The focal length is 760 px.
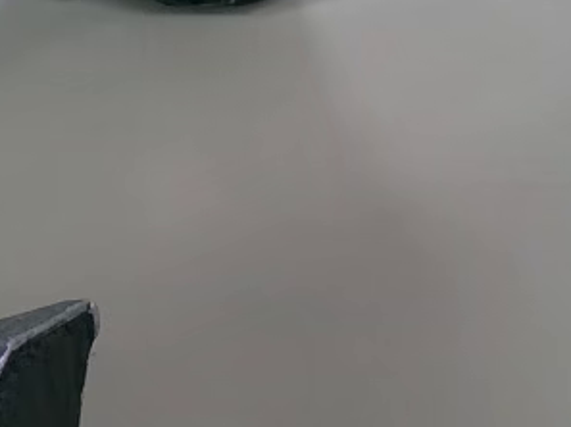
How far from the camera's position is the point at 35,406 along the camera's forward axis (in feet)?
0.260

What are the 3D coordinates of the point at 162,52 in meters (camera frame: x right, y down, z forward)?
(-0.049, -0.064, 0.304)

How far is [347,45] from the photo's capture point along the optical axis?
0.304 metres

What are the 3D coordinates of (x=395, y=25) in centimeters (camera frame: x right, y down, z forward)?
(4.5, -7.7, 31.2)

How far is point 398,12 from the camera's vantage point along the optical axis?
1.042 ft

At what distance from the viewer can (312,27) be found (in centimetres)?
31.2

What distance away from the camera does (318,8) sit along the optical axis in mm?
321

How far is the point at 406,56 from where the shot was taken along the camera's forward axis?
0.976 ft

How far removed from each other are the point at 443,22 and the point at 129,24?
0.130 metres

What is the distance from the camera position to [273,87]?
287 mm

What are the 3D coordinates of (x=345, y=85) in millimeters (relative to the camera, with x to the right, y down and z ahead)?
(23, -48, 287)

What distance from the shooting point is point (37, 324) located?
0.278 ft

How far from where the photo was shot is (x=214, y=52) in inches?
11.91
